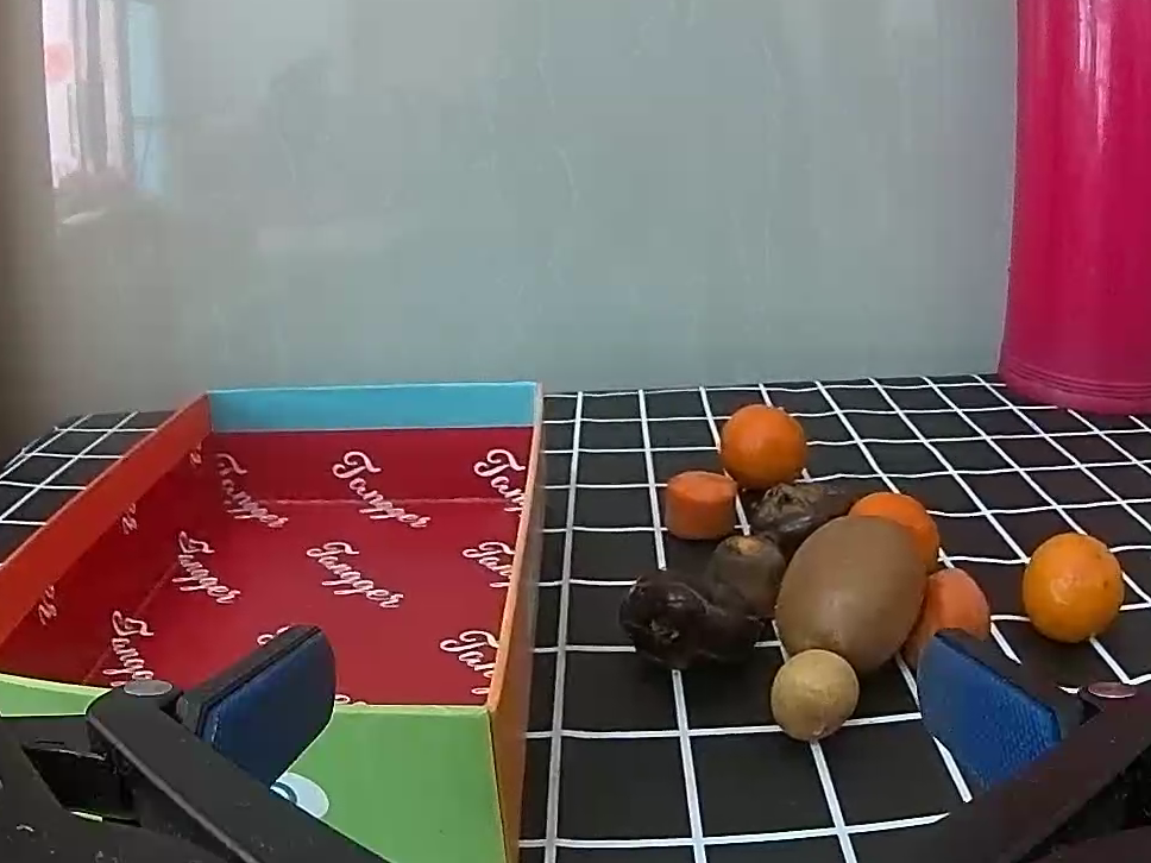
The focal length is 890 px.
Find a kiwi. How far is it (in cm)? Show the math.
Pixel: (851, 596)
Edges: (784, 574), (919, 608)
Size in the image = √((919 − 784)² + (608 − 574)²) = 139 px
Physical size ≈ 4.5 cm
Depth = focal length × physical size ÷ size in the image = 890 × 4.5 ÷ 139 = 28.8 cm
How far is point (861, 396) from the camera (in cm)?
55.0
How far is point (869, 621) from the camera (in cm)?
26.1
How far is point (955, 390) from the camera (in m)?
0.559
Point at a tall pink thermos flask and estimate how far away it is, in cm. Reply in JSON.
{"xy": [1108, 177], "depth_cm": 47.3}
